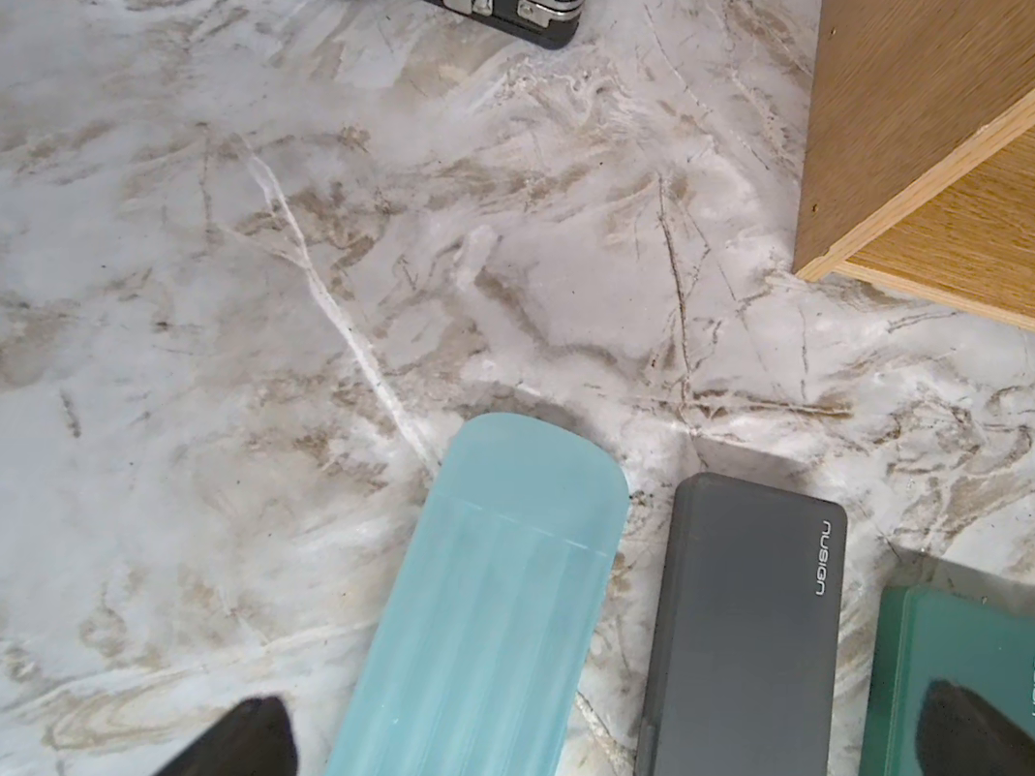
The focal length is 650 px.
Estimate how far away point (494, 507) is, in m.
0.247
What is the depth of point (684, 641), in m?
0.246
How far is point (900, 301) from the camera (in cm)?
32.5
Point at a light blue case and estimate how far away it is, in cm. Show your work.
Position in the image: (453, 730)
Edge pixels: (369, 653), (565, 728)
Span in pixels = √((565 − 369)² + (728 − 653)²) = 210 px
Real span ≈ 7.5 cm
Depth = focal length × real span / span in pixels = 650 × 7.5 / 210 = 23.2 cm
